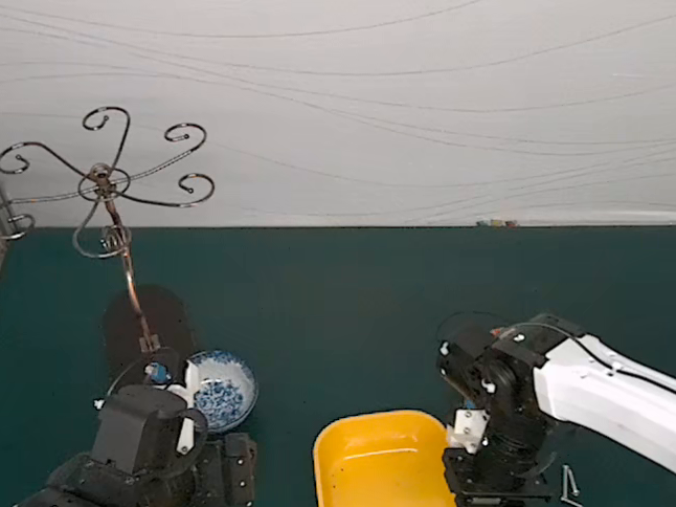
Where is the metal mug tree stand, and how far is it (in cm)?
(107, 228), 92.8 cm
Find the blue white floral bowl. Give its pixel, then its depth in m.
(226, 388), 1.028 m
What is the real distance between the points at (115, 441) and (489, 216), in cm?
83.4
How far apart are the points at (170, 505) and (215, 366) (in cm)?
37.1
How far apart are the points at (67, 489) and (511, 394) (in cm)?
37.6
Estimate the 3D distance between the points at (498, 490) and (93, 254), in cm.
46.2
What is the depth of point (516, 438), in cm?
72.6
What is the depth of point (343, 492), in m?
0.94
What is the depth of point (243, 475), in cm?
72.9
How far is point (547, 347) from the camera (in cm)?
65.3
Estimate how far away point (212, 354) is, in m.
1.01
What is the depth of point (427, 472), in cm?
95.6
